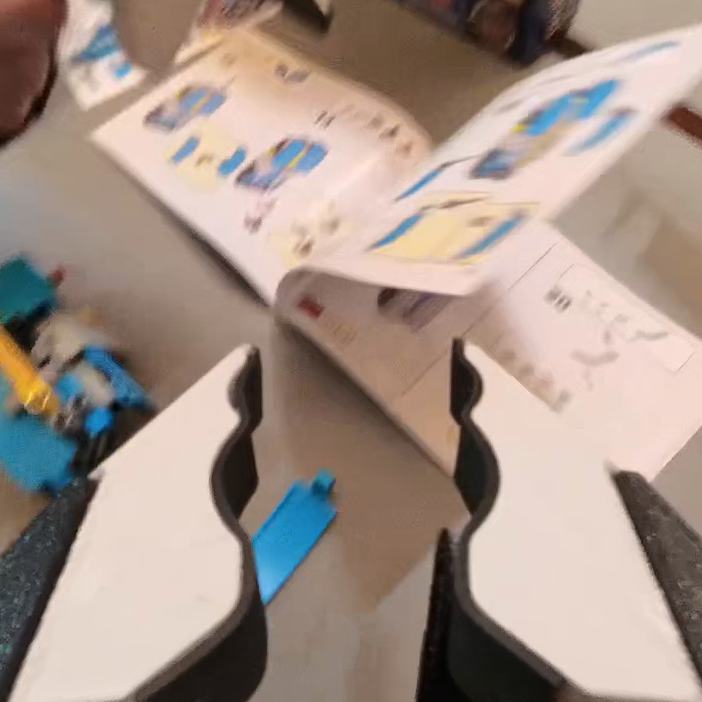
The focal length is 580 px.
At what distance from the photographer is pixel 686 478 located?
0.25 m

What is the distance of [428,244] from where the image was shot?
22.1 cm

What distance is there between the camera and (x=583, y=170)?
7.81 inches

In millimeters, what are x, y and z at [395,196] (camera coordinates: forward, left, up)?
(296, -22, 74)

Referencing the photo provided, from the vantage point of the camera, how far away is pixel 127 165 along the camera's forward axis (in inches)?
14.18

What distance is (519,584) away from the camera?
0.233ft

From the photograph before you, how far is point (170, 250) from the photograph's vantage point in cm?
33.5

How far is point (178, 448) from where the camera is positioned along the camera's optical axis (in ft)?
0.32

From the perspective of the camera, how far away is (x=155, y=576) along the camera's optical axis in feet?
0.24

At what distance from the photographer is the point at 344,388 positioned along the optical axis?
0.28m
